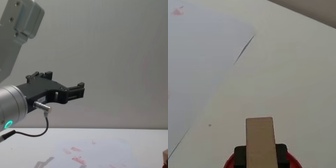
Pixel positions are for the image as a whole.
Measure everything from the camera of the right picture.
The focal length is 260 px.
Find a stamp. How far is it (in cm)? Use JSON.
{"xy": [261, 155], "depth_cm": 15.1}
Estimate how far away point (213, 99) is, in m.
0.238
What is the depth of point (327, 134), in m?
0.238
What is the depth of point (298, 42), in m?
0.314
